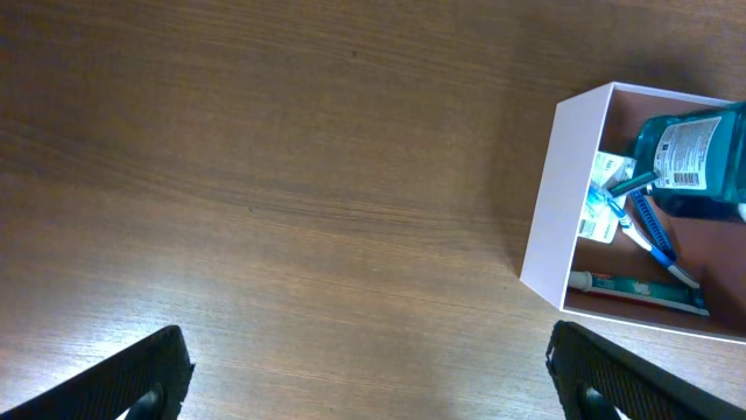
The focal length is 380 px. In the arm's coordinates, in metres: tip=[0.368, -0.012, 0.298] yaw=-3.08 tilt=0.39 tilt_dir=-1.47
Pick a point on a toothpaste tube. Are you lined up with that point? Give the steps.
Toothpaste tube: pixel (680, 298)
Where the gripper would land: (379, 224)
Error right in the image ~ 0.316 m
Error up in the image ~ -0.075 m
Image right, in the arm's axes = (cos(yaw), sin(yaw)) = (cos(-3.08), sin(-3.08)) = (-0.998, -0.062)
Image up, in the arm's axes = (-sin(yaw), cos(yaw)) = (0.062, -0.998)
Move = error right * image right + error up * image up = 0.316 * (-0.998, -0.062) + (-0.075) * (0.062, -0.998) = (-0.320, 0.055) m
New position = tip + move = (0.368, -0.012) + (-0.320, 0.055) = (0.048, 0.043) m
Distance to move = sqrt((-0.320)**2 + 0.055**2) = 0.325 m
Lined up (within 0.02 m)? 0.325 >= 0.02, so no
